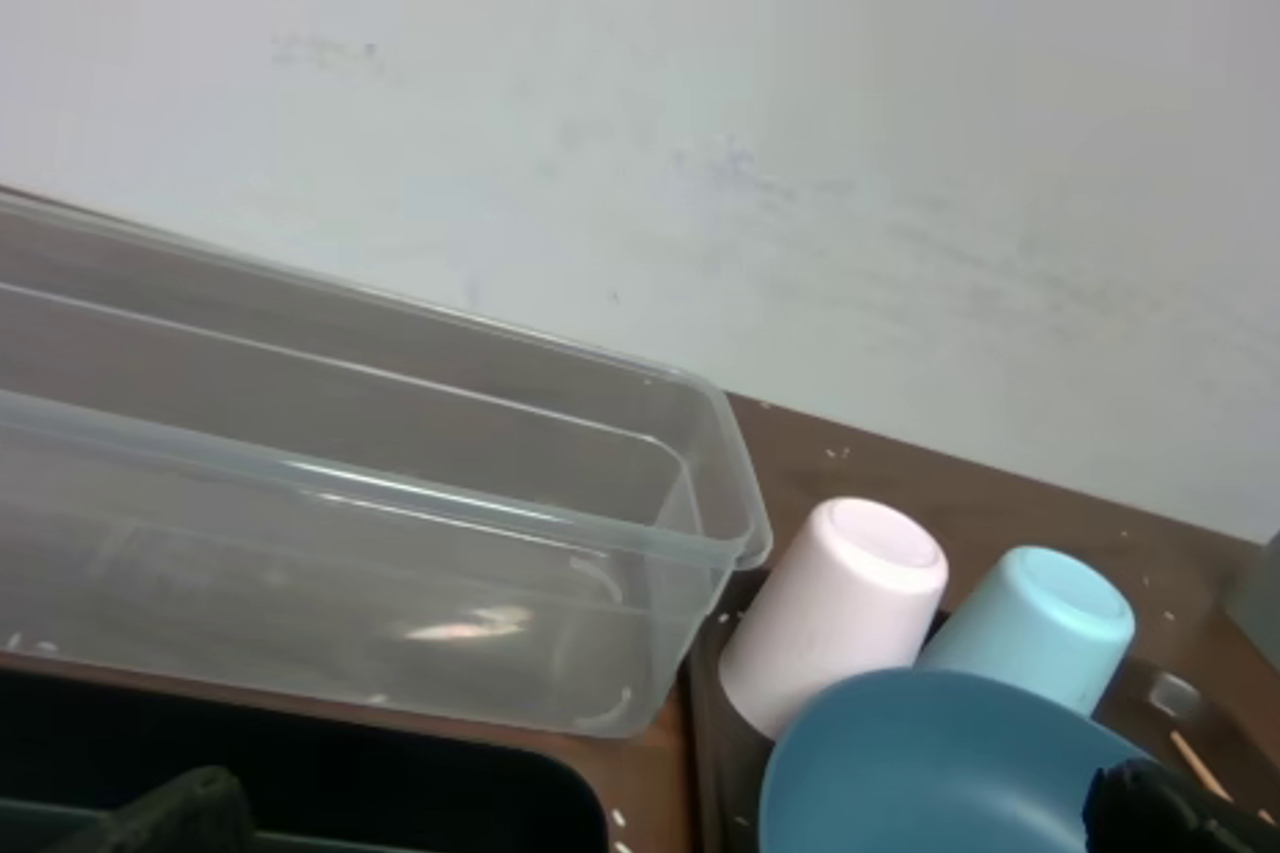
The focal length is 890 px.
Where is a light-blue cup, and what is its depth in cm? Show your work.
Location: (1040, 629)
Edges: (965, 603), (1123, 648)
Size in pixels = √((1123 - 965)² + (648 - 603)²) = 164 px
Actual size ≈ 6.1 cm
Depth = focal length × actual size / size in pixels = 890 × 6.1 / 164 = 33.1 cm
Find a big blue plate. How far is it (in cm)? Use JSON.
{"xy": [930, 766], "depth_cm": 34.2}
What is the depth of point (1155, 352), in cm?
62.9
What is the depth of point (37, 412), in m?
0.227
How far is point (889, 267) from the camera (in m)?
0.592
